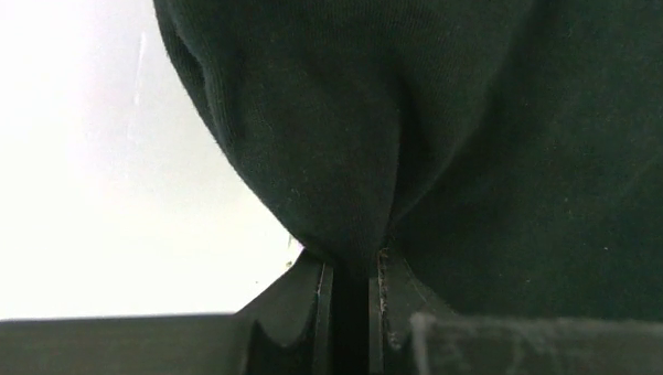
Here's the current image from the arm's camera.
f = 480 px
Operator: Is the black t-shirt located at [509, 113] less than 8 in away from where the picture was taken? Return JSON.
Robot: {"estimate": true}
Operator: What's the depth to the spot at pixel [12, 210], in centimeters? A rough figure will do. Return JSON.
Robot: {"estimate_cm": 26}
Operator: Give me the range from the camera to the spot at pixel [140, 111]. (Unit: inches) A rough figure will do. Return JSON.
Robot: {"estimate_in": 12}
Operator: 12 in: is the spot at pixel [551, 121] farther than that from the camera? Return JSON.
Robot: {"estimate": false}
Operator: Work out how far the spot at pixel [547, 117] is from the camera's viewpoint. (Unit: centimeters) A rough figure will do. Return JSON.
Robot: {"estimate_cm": 16}
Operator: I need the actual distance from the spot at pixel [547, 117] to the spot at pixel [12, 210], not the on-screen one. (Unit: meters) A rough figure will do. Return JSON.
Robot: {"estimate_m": 0.26}
